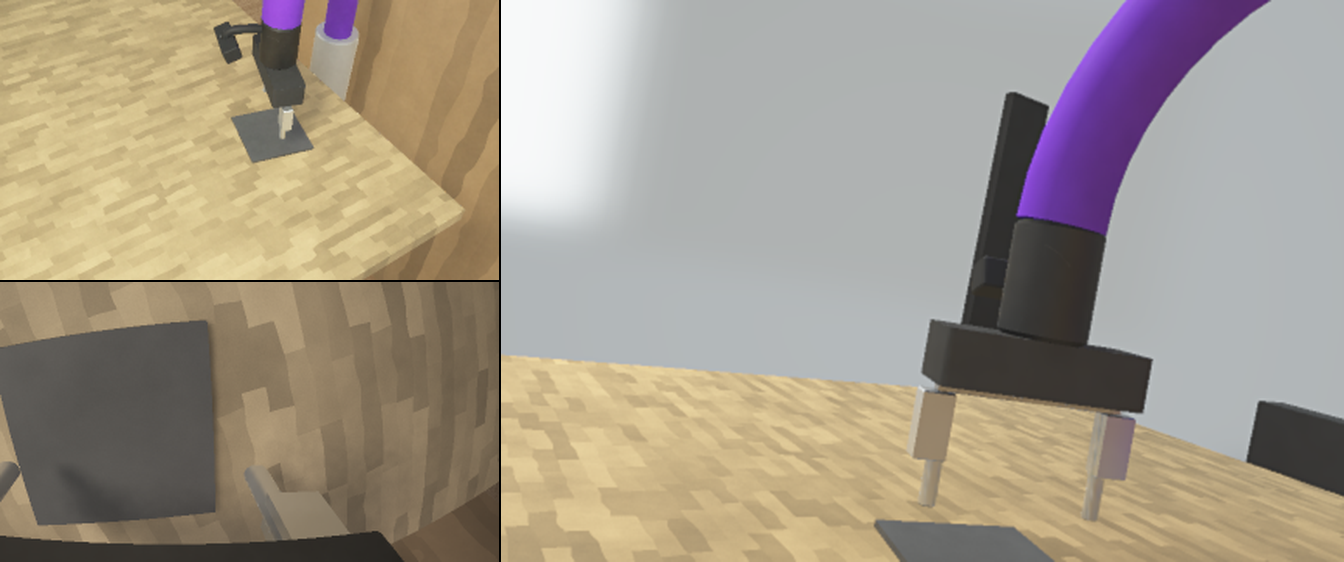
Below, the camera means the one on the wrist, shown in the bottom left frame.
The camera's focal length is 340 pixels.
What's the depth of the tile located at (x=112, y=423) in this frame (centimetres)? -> Approximately 16.3 cm.
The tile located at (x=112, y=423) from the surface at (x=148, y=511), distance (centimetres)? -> Approximately 5.8 cm.
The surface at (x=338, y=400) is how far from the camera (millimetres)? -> Approximately 199 mm.
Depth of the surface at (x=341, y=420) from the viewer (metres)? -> Approximately 0.205 m.
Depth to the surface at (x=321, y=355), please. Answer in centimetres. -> Approximately 18.7 cm.
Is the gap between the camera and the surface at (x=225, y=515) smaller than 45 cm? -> Yes.
